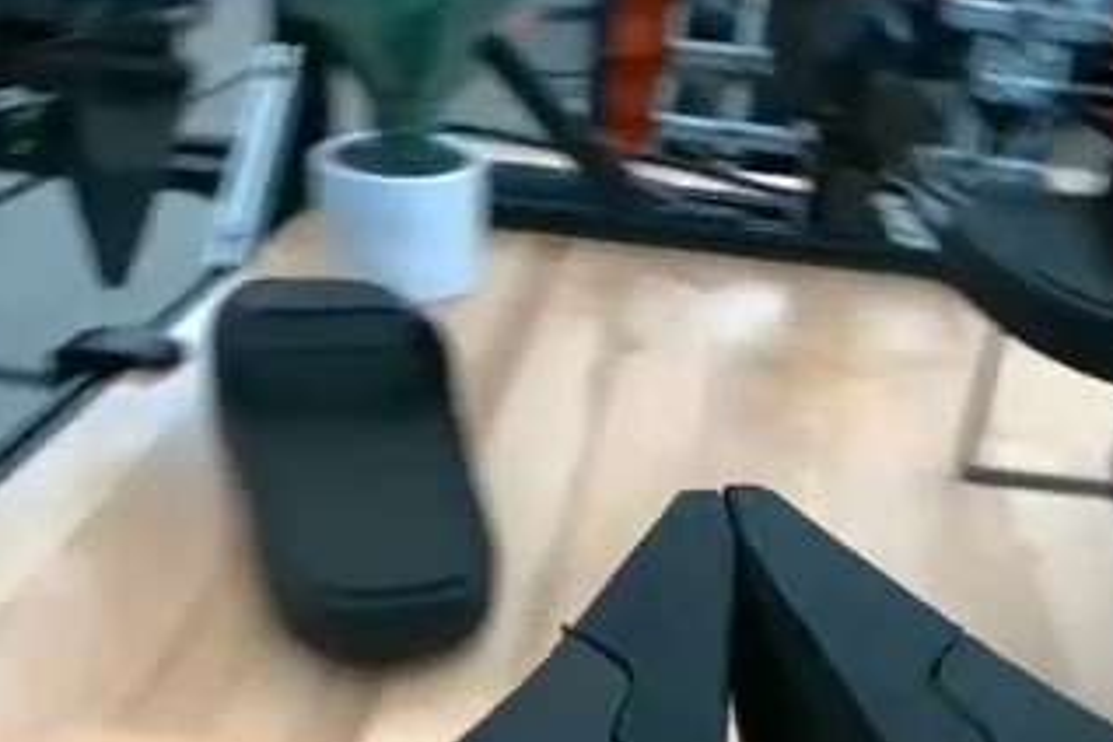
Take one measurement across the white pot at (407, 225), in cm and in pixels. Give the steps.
Real size: about 9.0 cm
Edge pixels: (323, 218), (488, 218)
Size in pixels = 488 - 323 = 165 px
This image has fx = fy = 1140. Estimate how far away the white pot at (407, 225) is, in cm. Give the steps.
Distance from the camera = focal length * real size / size in pixels = 1140 * 9.0 / 165 = 62.2 cm
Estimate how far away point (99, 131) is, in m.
0.432
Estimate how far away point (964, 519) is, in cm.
48.1
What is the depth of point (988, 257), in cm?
27.7
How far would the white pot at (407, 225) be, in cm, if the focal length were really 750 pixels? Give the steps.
Distance from the camera = focal length * real size / size in pixels = 750 * 9.0 / 165 = 40.9 cm
